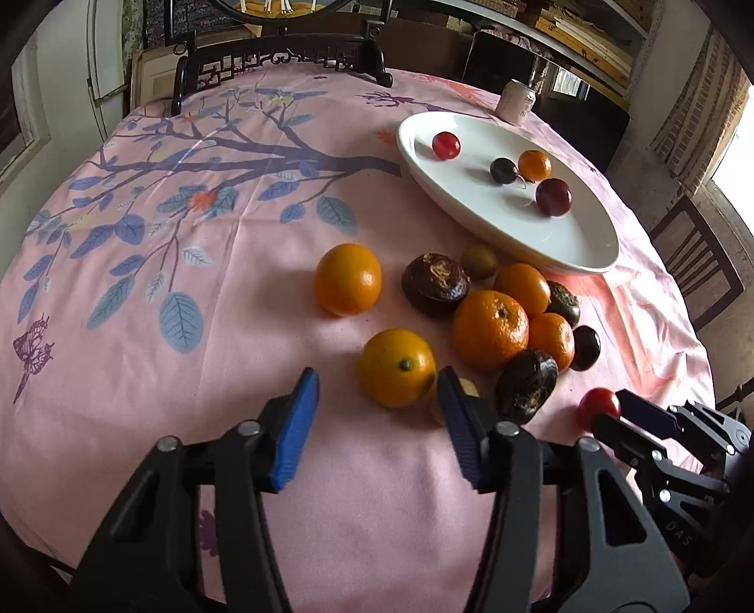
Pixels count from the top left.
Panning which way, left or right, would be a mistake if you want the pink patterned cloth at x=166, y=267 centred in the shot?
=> Right
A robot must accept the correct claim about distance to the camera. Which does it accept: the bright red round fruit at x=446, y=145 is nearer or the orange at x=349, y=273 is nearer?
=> The orange is nearer
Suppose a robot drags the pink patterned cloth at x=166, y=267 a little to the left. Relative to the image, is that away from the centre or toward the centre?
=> Away from the centre
